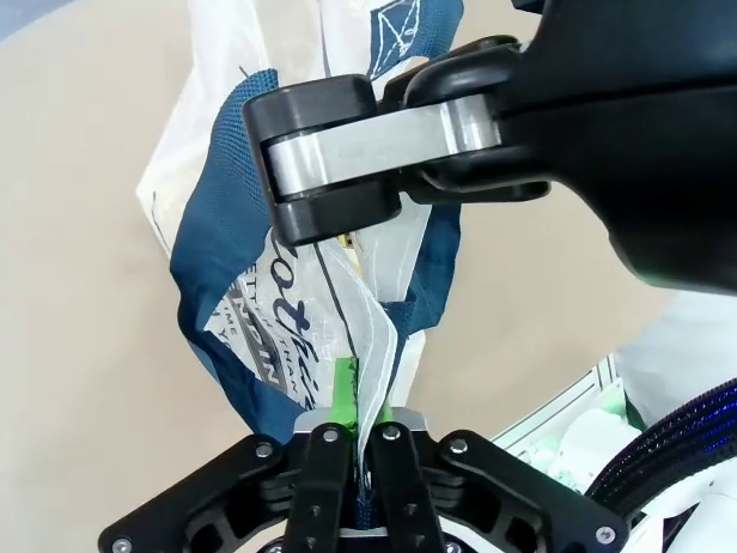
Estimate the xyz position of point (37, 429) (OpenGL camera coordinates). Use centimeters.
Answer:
(-31.6, -14.4, -30.8)

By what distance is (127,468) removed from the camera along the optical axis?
1.108 feet

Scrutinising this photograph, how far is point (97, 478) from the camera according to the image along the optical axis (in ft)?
1.078

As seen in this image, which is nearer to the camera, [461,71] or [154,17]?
[461,71]

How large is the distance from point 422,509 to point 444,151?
71 millimetres

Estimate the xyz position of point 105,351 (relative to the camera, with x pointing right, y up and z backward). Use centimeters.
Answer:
(-23.1, -6.5, -32.9)

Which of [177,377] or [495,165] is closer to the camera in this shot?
[495,165]

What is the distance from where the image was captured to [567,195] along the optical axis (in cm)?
46.3

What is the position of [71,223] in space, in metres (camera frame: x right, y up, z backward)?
(-0.259, 0.047, -0.314)

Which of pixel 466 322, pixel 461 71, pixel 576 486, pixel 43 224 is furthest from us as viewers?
pixel 576 486

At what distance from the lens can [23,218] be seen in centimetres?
29.7

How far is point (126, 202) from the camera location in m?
0.328

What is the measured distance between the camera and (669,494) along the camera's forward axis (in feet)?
1.493

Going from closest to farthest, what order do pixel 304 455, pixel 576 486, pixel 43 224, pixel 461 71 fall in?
pixel 461 71 → pixel 304 455 → pixel 43 224 → pixel 576 486

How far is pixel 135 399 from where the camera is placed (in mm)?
339

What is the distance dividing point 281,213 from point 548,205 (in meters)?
0.440

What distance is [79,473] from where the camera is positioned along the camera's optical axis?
322 mm

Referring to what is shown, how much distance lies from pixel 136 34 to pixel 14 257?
23.2 centimetres

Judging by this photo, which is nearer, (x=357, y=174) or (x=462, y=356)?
(x=357, y=174)

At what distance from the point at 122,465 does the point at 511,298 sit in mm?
428

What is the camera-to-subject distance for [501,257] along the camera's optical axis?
438 millimetres

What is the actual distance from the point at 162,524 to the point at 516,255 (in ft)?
1.397

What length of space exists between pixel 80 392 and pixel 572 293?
53.0cm
